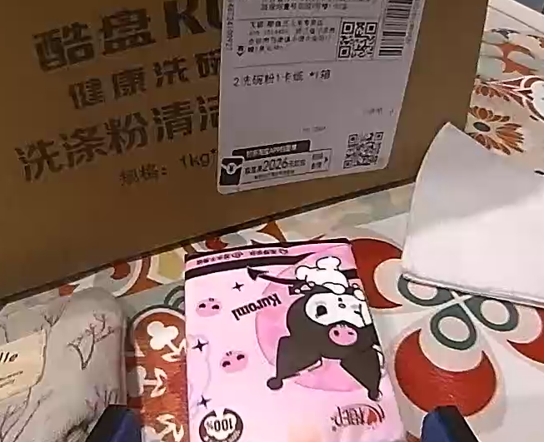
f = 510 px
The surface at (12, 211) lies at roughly 157 mm from the camera.
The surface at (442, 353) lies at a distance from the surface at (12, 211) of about 149 mm.
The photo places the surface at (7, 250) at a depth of 165 mm.
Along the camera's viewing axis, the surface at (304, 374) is 119 mm out.
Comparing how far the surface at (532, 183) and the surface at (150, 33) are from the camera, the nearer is the surface at (150, 33).
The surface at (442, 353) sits 155 mm from the camera.
